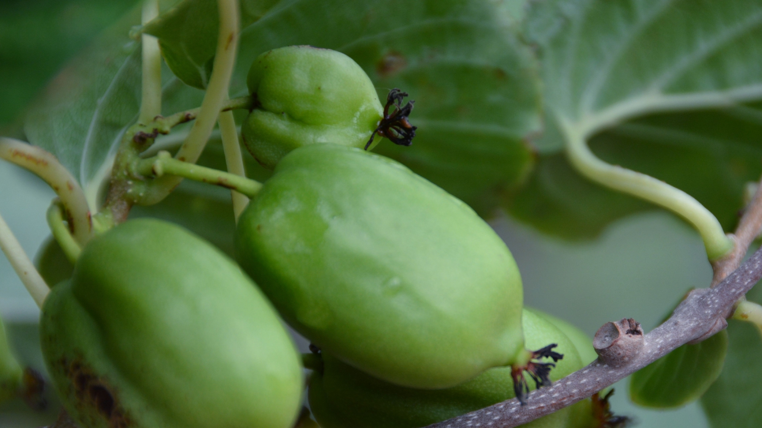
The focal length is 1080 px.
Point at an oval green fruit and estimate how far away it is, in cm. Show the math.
Location: (384, 269)
Edge pixels: (260, 193), (528, 359)
Apparent span = sqrt((528 - 260)^2 + (359 - 193)^2) = 315 px
Physical span: about 2.6 cm
Depth = focal length * physical span / apparent span = 1080 * 2.6 / 315 = 8.9 cm
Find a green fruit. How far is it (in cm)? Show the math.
Location: (419, 409)
Edge pixels: (310, 404), (591, 420)
Apparent span = sqrt((591 - 310)^2 + (420 - 404)^2) = 281 px
Physical span: about 2.7 cm
Depth = focal length * physical span / apparent span = 1080 * 2.7 / 281 = 10.4 cm
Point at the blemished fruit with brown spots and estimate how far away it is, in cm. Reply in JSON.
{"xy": [172, 361], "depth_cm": 8.4}
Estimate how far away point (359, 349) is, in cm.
8.9
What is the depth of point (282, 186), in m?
0.092
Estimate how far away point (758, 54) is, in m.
0.153
